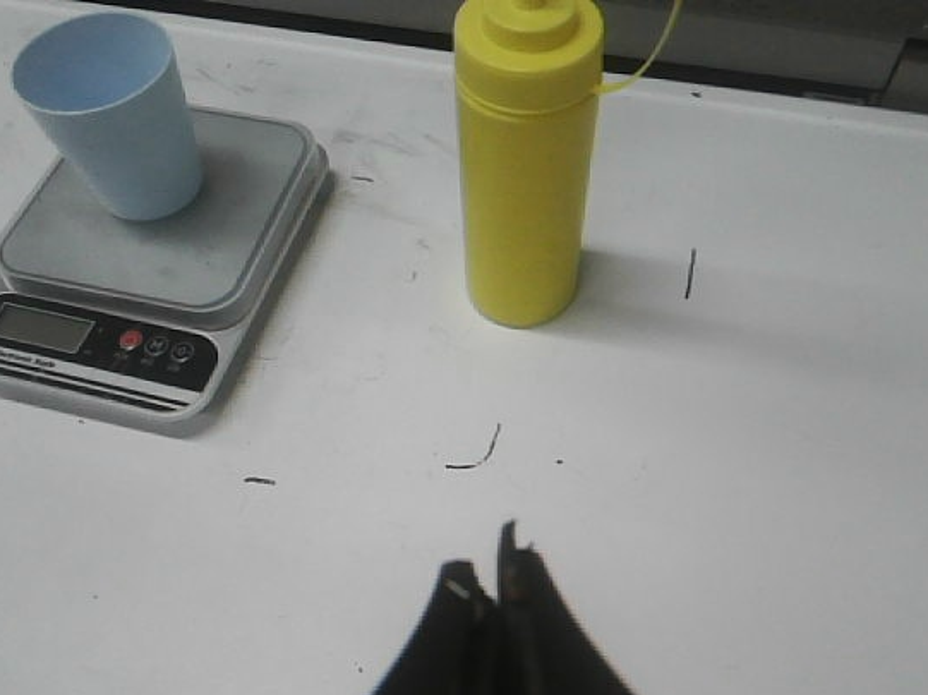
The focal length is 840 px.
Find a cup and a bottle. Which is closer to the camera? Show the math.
Cup: at (96, 81), depth ≈ 43.4 cm
Bottle: at (527, 55), depth ≈ 33.3 cm
Comparison: 33.3 < 43.4
Answer: bottle
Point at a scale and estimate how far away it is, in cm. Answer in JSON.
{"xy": [124, 321], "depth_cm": 44.3}
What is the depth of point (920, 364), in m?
0.452
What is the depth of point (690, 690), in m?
0.361
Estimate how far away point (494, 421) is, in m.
0.435
